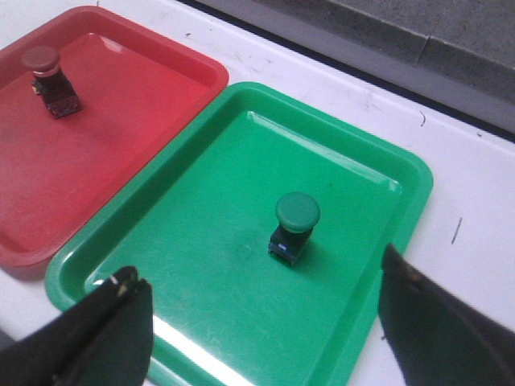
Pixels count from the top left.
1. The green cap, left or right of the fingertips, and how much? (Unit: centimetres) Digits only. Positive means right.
3.2
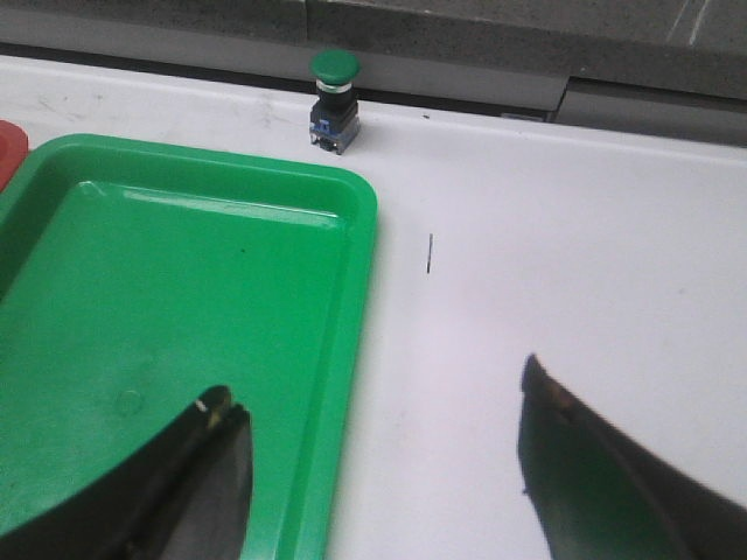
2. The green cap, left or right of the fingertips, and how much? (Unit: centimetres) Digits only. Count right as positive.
-3.2
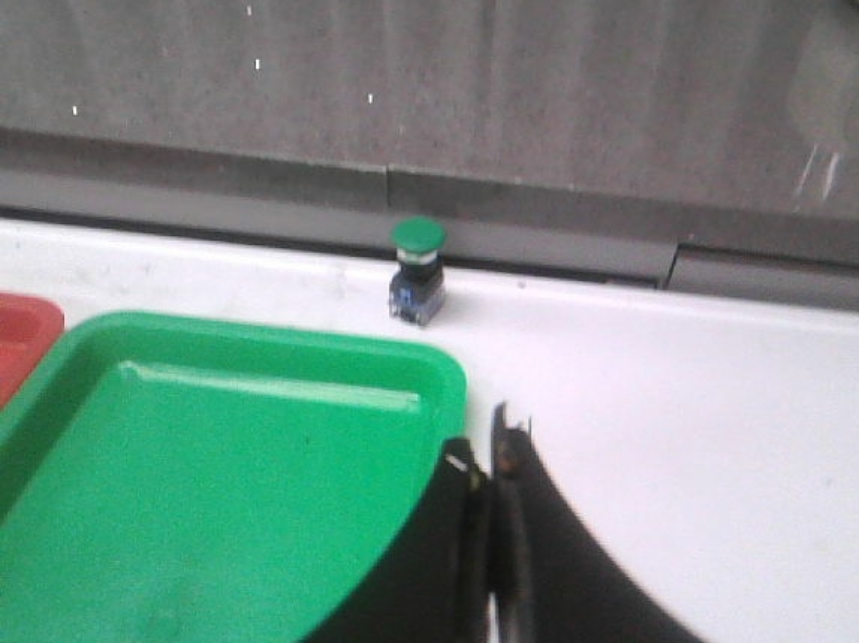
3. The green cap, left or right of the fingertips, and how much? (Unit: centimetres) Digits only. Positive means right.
-4.6
